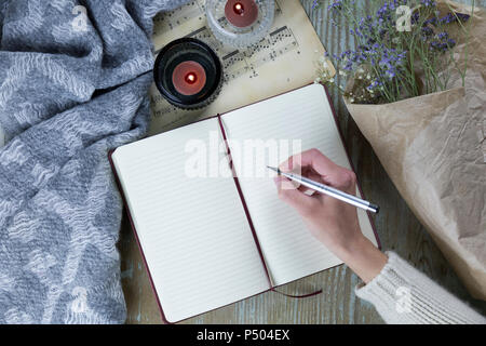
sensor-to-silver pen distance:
69.9 cm
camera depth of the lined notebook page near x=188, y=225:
77.5 cm
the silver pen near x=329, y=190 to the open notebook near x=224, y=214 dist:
14.1 cm
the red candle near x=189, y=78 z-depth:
76.5 cm
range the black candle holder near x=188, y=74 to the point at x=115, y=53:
9.5 cm
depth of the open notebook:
77.5 cm
